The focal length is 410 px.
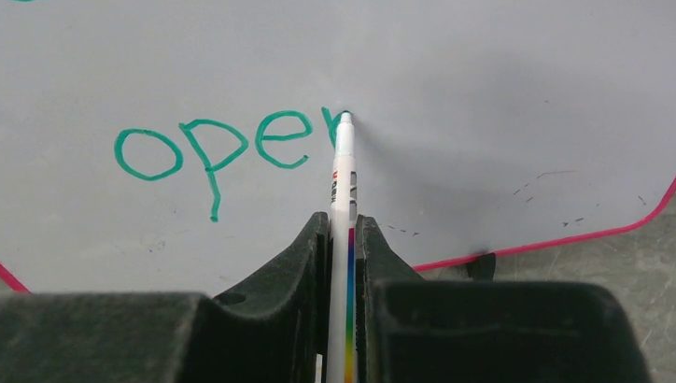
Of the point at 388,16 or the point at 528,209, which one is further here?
the point at 528,209

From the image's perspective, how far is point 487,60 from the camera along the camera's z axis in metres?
0.181

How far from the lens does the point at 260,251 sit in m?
0.255

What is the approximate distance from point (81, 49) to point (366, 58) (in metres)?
0.113

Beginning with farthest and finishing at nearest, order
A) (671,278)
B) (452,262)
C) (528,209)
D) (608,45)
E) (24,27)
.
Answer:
(671,278)
(452,262)
(528,209)
(608,45)
(24,27)

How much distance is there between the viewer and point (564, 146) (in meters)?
0.223

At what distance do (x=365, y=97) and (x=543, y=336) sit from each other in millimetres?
166

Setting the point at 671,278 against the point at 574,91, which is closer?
the point at 574,91

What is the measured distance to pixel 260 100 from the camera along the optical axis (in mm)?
185

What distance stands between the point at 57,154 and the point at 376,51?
15.3 centimetres

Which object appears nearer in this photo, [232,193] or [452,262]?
[232,193]

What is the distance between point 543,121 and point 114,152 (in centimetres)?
21.7

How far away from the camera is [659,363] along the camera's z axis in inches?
11.83

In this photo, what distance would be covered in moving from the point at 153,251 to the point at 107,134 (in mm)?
82

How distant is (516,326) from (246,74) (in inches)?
6.47

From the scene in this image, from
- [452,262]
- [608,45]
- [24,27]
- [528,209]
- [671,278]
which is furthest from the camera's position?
[671,278]

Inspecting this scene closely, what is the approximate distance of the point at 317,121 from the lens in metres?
0.196

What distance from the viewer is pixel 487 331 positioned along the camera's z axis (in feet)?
0.109

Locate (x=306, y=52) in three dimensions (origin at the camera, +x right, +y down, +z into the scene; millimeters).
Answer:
(-13, -59, 171)

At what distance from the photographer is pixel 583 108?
0.206m

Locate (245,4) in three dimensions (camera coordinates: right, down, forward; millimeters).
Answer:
(-36, -72, 155)

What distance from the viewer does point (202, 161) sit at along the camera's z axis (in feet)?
0.672

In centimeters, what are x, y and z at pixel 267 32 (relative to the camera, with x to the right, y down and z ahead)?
(-2.8, -6.4, 16.3)
